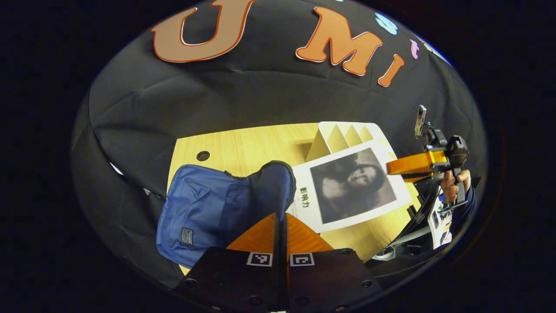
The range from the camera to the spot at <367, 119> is 79.7 cm.
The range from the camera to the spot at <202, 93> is 38.1 cm.
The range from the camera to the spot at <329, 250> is 6.4 cm.
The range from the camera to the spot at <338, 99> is 58.3 cm.
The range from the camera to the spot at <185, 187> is 29.4 cm.
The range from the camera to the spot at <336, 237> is 36.9 cm.
